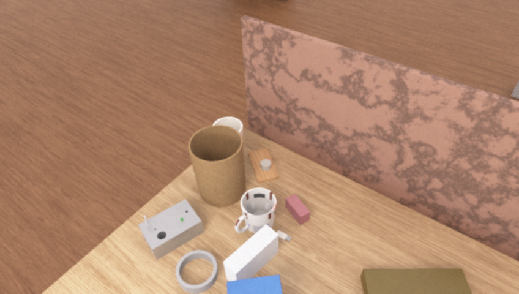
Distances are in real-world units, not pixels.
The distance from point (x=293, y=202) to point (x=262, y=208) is 0.08 m.
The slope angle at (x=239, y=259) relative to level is 0 deg.
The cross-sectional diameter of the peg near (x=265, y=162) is 0.03 m.
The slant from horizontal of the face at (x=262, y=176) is 0 deg.
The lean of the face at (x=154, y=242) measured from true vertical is 90 deg.
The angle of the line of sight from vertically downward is 45 deg.
